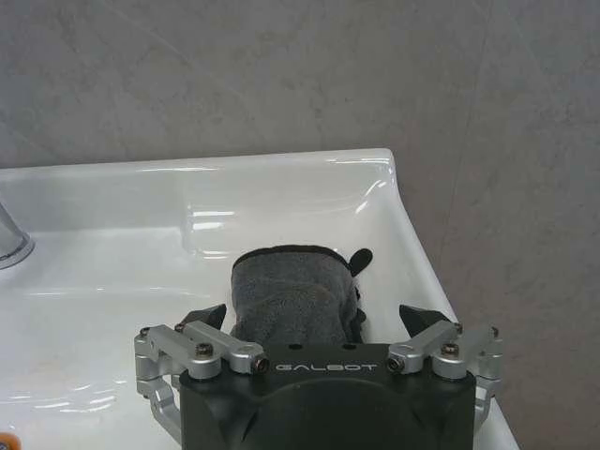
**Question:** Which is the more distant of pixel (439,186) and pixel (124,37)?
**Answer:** The more distant is pixel (439,186).

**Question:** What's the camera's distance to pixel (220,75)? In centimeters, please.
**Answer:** Looks like 35 cm.

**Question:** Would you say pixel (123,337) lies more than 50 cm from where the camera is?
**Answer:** No

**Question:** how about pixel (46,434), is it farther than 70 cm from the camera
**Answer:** No

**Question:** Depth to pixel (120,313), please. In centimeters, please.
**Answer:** Maybe 34 cm.

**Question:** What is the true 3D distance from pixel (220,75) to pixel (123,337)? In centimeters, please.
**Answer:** About 27 cm apart.

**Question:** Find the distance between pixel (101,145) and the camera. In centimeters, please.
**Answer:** Looks like 39 cm.

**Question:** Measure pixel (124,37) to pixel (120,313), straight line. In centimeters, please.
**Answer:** Best guess: 25 cm.

